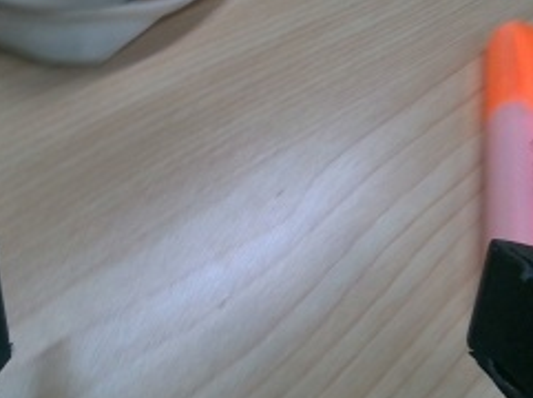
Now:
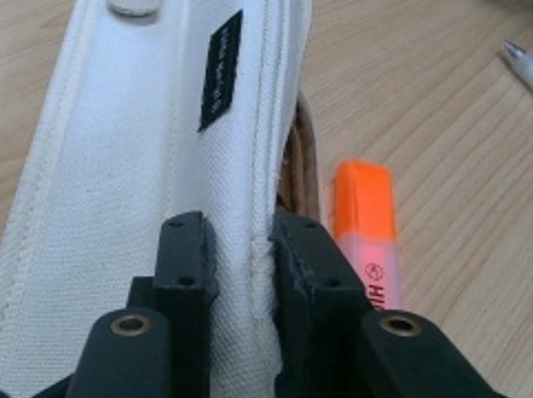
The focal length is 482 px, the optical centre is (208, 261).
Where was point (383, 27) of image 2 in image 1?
out of view
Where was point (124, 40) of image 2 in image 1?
out of view
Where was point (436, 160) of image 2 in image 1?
out of view
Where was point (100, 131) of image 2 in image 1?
out of view
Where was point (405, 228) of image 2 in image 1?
out of view
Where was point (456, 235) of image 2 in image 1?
out of view
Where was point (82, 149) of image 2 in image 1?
out of view
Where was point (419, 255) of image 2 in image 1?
out of view
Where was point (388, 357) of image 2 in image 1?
on the gripper
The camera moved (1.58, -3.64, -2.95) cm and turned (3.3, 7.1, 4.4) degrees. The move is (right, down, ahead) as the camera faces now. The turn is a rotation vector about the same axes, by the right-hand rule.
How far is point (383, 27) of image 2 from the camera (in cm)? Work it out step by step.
Same point in image 1: out of view, so can't triangulate
Depth by eye ≈ 28.7 cm
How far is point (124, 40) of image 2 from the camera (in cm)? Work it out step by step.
Same point in image 1: out of view, so can't triangulate
Depth by eye ≈ 22.6 cm
